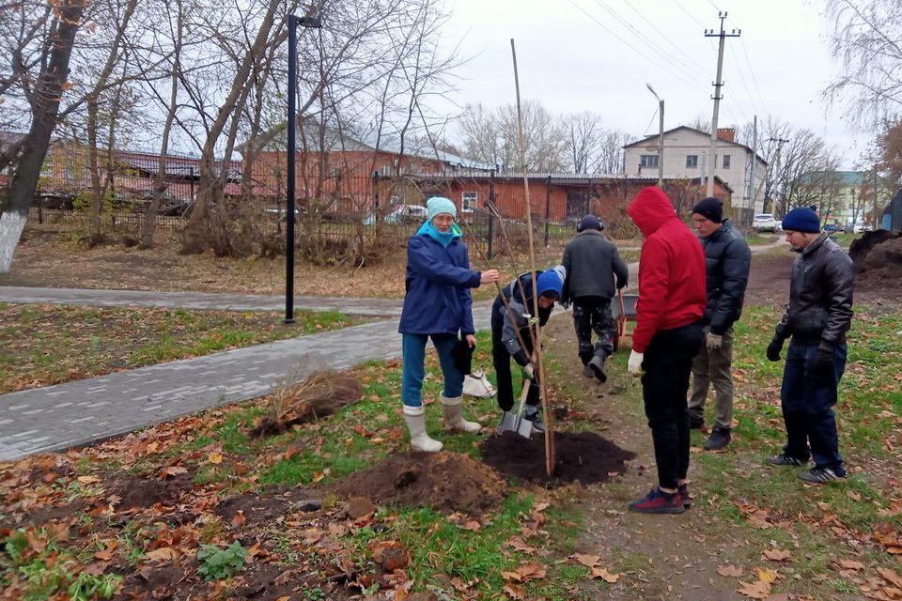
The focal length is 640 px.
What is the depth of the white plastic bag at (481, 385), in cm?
607.0
